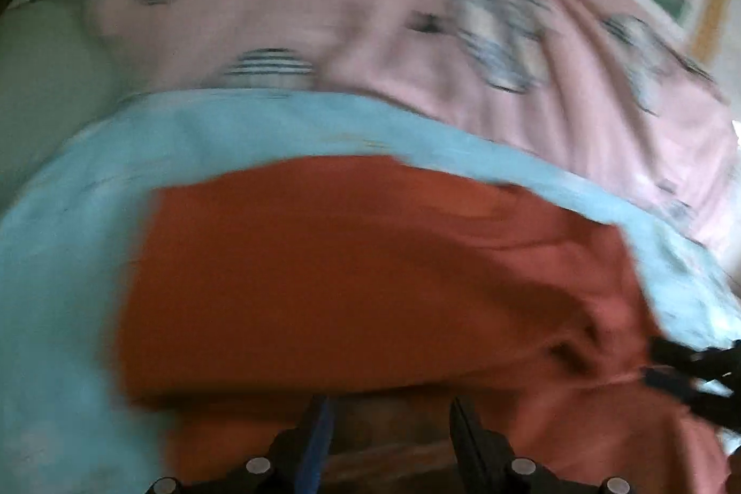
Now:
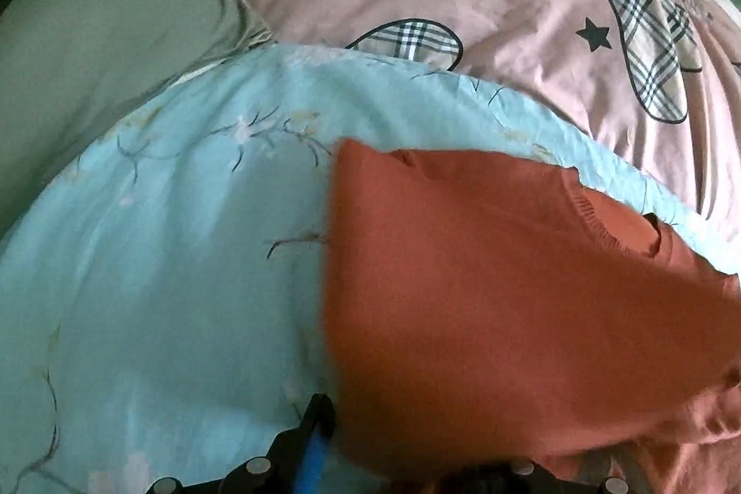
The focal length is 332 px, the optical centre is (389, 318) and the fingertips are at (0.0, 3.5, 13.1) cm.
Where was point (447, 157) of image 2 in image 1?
[259, 171]
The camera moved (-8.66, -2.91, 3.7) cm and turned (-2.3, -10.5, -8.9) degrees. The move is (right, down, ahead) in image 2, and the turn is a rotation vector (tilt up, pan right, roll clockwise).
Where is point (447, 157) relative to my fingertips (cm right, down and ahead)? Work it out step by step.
In image 1: (259, 171)
Lens distortion: too large to triangulate
Estimated depth ≈ 22.2 cm
Right of the camera ≈ 4.3 cm
Down from the camera ≈ -11.9 cm
Offset = (right, down, depth) - fingertips = (4.3, -11.9, 22.2) - (0.0, 3.5, 13.1) = (4.3, -15.4, 9.1) cm
Between the fingers? no
